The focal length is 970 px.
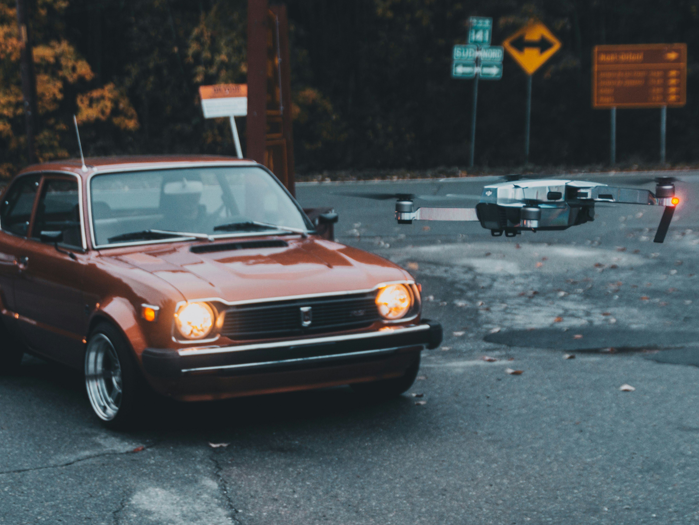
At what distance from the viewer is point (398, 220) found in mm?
1503

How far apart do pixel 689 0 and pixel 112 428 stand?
3395cm

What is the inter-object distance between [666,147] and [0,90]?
2265cm

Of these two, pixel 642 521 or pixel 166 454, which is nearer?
pixel 642 521

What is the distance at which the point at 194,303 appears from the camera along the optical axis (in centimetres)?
522

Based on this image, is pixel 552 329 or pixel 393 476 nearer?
pixel 393 476

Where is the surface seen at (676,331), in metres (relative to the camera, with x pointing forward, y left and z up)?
(8.45, -2.85, -0.60)

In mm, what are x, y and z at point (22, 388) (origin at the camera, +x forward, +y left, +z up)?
(6765, 2294, -884)

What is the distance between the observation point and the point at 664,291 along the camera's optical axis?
10.3 m

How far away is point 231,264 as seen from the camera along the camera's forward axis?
560 cm

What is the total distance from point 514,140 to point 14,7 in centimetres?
1763

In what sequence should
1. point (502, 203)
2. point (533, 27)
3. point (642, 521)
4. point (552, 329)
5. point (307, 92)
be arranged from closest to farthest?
point (502, 203) < point (533, 27) < point (642, 521) < point (552, 329) < point (307, 92)

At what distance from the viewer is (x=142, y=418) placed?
18.1ft

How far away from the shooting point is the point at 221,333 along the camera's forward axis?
208 inches

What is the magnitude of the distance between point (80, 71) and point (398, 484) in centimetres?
2899

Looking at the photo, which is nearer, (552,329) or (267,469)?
(267,469)

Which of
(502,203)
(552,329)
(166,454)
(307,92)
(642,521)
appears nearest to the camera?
(502,203)

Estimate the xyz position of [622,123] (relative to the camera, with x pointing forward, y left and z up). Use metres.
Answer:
(34.60, -9.78, 4.99)

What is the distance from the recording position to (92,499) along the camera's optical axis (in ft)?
14.9

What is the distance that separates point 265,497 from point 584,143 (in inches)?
1266

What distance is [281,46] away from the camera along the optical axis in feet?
31.8

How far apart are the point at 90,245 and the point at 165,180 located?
2.20 feet

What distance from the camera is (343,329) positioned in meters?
5.53
